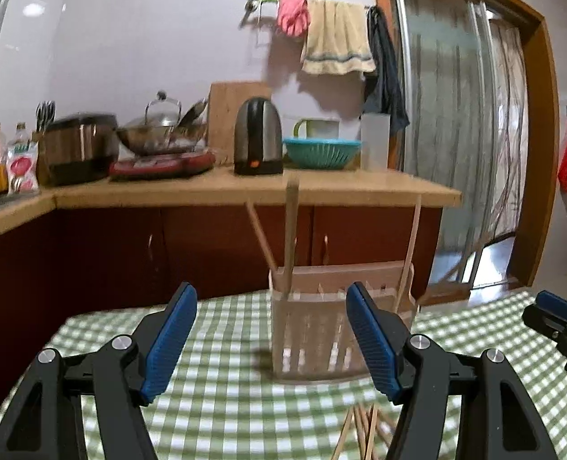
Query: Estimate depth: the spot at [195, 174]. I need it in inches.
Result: 31.1 inches
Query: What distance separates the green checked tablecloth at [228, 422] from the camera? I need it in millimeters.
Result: 263 millimeters
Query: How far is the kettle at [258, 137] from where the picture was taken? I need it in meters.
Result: 0.732 meters
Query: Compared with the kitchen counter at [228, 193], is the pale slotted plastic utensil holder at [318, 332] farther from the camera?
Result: no
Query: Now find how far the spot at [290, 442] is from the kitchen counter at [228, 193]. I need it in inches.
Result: 19.9 inches
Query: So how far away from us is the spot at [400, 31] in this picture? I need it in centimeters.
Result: 105.9 centimeters
